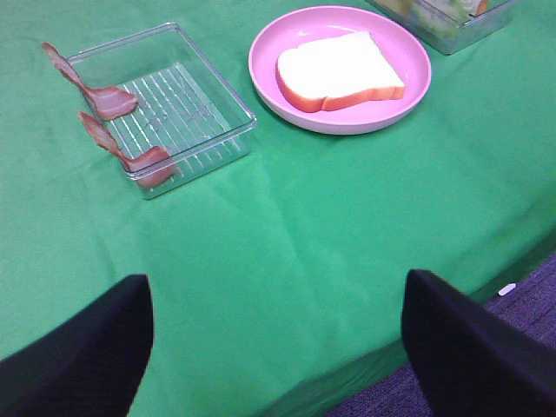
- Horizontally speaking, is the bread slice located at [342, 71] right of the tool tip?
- yes
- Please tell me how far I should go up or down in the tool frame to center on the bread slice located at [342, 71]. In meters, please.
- up by 0.024 m
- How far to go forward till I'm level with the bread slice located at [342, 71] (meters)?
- about 0.406 m
